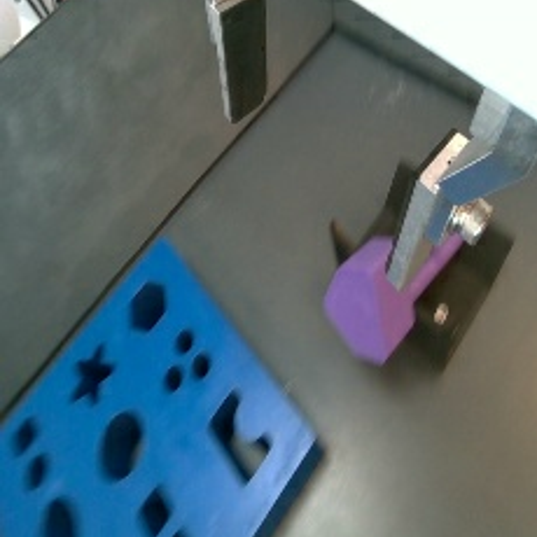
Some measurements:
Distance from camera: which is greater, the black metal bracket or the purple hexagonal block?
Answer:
The black metal bracket
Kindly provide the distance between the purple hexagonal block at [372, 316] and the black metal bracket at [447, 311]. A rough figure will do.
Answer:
5in
